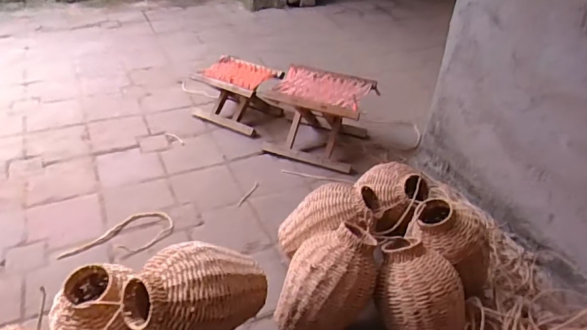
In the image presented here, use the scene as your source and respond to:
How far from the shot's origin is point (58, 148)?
5.193 ft

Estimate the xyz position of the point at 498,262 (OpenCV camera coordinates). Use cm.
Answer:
(57.8, 27.5, 127.1)

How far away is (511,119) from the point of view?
1.242 meters

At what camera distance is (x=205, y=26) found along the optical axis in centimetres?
262.8

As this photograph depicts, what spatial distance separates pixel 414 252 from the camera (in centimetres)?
92.3

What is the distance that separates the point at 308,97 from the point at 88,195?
2.472ft

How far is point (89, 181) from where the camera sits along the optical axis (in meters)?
1.448

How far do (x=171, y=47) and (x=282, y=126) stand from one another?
992mm

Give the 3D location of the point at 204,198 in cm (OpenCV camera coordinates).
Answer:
(-27.8, 10.4, 141.1)

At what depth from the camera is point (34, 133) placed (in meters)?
1.648

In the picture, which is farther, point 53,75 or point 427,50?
point 427,50

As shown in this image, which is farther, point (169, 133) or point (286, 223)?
point (169, 133)

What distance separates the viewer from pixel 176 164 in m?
1.549

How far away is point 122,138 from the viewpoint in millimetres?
1645

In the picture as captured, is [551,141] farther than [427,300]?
Yes

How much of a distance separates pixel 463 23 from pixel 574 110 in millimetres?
402

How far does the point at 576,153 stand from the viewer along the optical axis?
109.1cm

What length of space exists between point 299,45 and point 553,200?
1685 mm

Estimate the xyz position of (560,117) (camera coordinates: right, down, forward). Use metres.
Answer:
(0.655, -0.115, 1.107)

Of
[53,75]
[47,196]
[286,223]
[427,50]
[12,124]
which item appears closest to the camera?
[286,223]

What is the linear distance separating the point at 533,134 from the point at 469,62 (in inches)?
10.94

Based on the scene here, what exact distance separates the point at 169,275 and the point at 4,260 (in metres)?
0.692

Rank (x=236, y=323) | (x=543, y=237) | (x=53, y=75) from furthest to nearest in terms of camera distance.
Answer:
(x=53, y=75) > (x=543, y=237) > (x=236, y=323)
